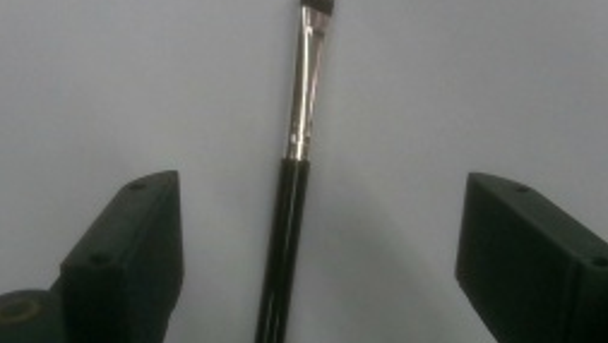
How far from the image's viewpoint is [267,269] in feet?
0.452

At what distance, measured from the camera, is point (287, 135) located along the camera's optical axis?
0.143 metres

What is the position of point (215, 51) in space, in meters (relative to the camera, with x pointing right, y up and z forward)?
(-0.025, 0.033, 0.143)

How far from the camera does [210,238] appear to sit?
5.45 inches

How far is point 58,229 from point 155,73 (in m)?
0.049

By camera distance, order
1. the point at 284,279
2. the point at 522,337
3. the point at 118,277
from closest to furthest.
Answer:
the point at 118,277, the point at 522,337, the point at 284,279

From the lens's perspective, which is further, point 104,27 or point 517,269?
point 104,27

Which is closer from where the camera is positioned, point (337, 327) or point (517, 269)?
point (517, 269)

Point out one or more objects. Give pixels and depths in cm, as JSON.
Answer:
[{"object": "thin black makeup brush", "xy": [287, 233], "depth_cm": 13.8}]

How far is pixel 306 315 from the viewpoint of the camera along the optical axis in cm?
13.8

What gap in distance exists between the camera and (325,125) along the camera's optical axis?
14.4 centimetres

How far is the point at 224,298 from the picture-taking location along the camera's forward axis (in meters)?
0.137

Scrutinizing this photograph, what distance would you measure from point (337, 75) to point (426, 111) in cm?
2.6

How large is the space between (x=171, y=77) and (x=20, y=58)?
42 mm

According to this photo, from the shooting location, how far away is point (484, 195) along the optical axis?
0.095 meters

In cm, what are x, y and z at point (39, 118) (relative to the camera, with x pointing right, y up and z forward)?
(-7.2, 1.4, 13.8)

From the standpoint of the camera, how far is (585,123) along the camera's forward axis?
5.87 inches

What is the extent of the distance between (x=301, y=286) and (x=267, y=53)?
0.210 ft
